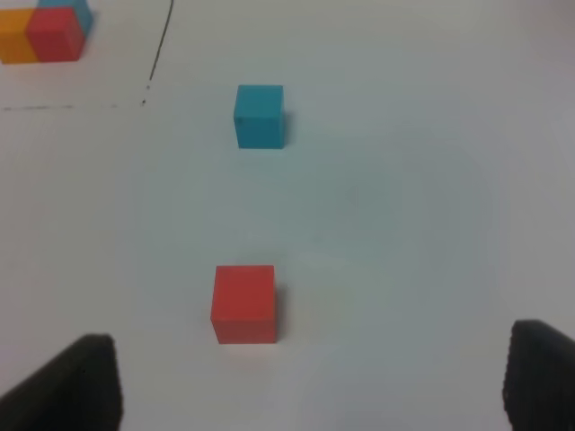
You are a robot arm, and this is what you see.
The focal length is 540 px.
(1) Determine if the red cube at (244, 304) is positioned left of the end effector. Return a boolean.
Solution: True
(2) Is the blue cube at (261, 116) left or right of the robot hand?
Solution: Left.
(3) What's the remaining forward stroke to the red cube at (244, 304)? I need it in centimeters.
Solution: Around 19.8cm.
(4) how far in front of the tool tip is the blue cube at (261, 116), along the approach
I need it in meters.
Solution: Around 0.351m.
